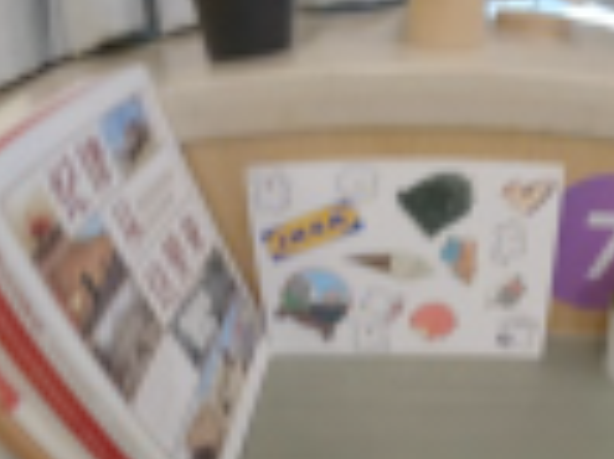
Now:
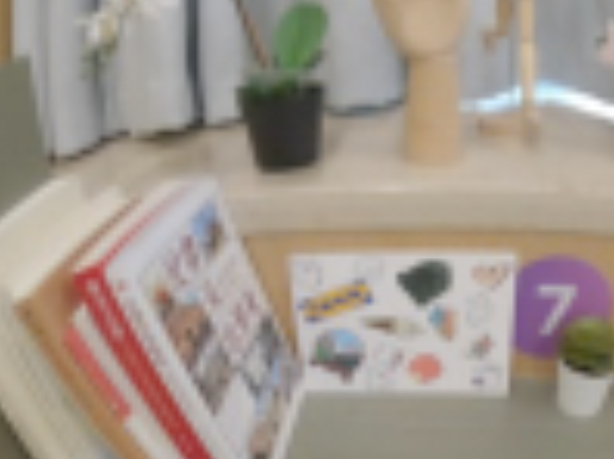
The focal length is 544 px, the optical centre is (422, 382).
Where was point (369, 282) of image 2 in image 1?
[357, 202]
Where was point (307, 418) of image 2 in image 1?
[272, 393]
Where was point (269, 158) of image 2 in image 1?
[225, 45]
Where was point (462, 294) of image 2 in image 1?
[486, 220]
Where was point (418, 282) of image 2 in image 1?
[426, 202]
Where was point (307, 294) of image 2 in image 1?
[270, 220]
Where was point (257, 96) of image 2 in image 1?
out of view
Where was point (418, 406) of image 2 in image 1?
[424, 373]
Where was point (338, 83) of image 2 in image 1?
out of view
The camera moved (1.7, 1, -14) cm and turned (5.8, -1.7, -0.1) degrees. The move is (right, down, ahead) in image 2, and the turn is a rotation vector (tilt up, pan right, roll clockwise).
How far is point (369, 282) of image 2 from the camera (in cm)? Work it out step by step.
Same point in image 1: (357, 202)
Lens distortion: too large to triangulate
Depth ≈ 49.1 cm
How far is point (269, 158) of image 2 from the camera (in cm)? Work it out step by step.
Same point in image 1: (225, 45)
Lens distortion: too large to triangulate
Depth ≈ 47.0 cm
